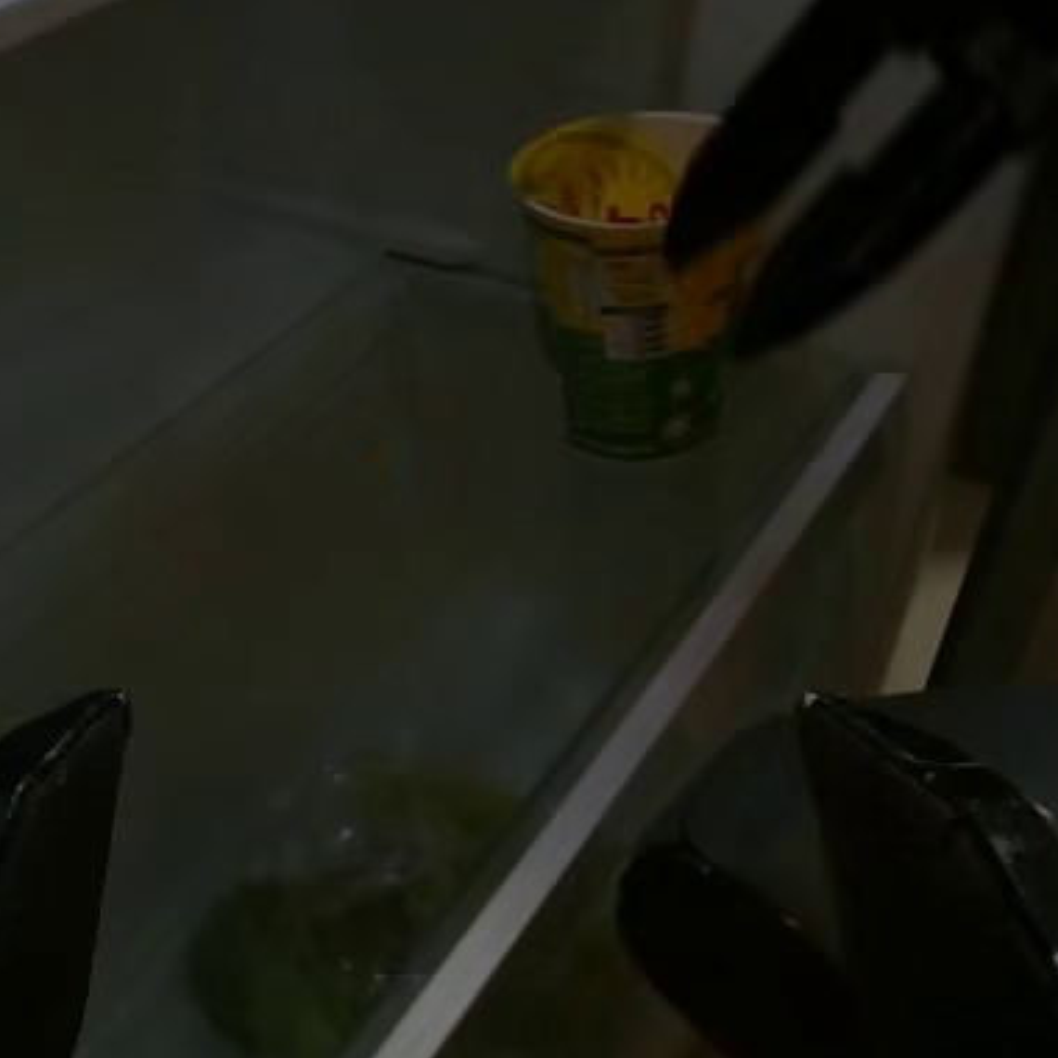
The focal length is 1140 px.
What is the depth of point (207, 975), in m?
0.45
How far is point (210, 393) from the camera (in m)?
0.51
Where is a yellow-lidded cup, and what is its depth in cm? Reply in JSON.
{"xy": [616, 293], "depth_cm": 36.8}
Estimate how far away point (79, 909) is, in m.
0.09
